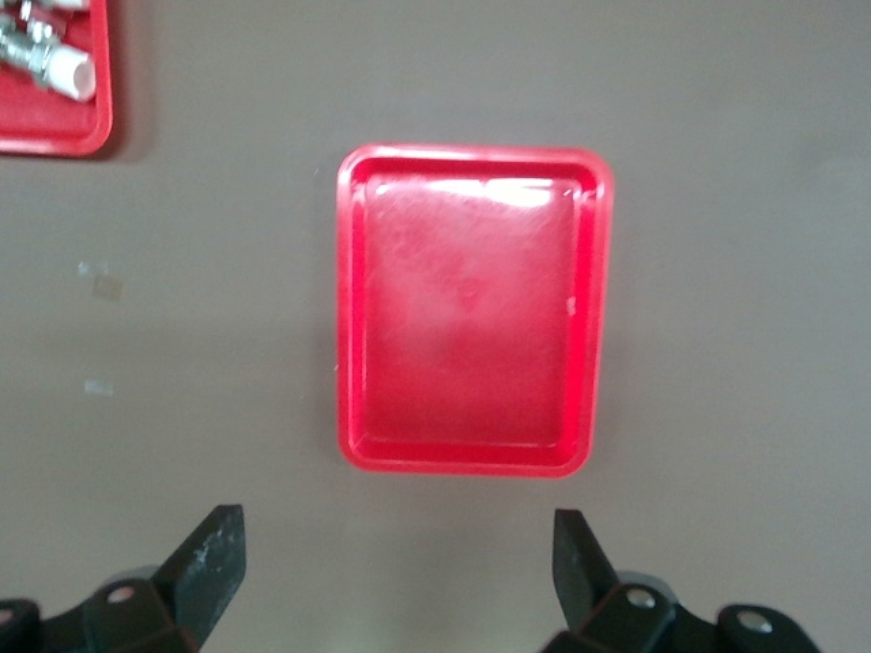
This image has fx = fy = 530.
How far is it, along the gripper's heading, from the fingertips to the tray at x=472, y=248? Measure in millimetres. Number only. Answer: 400
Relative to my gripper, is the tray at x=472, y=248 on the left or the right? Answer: right
